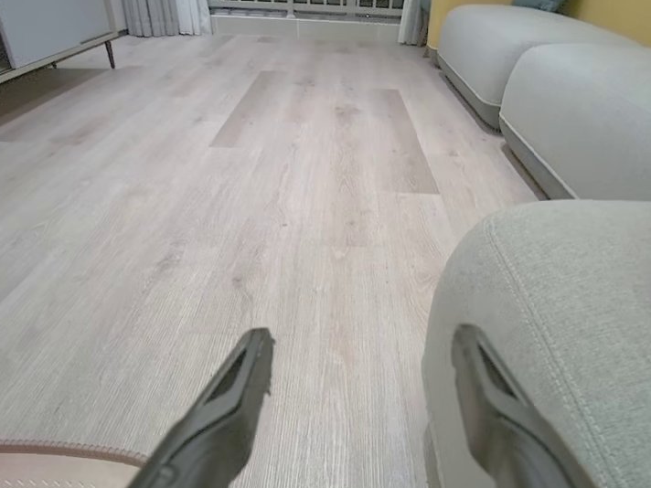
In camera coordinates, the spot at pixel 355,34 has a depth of 374.6 centimeters.
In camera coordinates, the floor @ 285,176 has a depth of 142.0 centimeters.
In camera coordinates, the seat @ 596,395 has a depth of 25.8 centimeters.
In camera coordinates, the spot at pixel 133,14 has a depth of 344.9 centimeters.
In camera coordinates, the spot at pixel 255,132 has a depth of 177.4 centimeters.
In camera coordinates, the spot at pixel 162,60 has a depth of 288.1 centimeters.
